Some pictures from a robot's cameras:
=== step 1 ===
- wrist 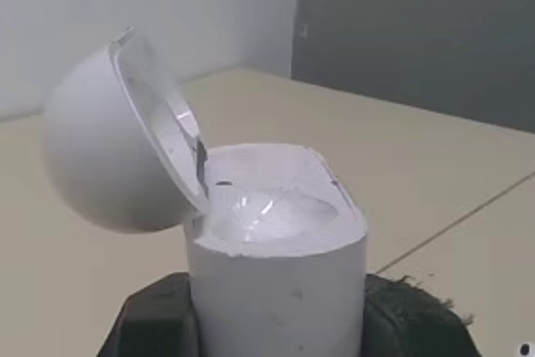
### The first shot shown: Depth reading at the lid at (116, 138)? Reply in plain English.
Approximately 75 mm.

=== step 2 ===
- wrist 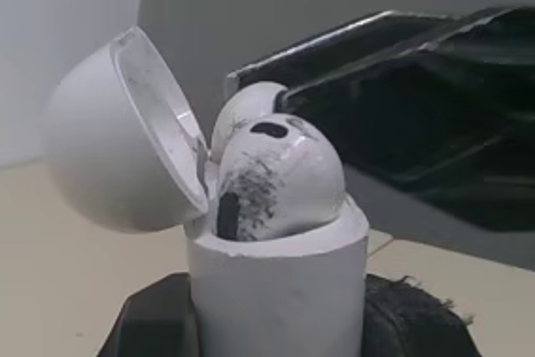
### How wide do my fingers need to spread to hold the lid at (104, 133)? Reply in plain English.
17 mm wide.

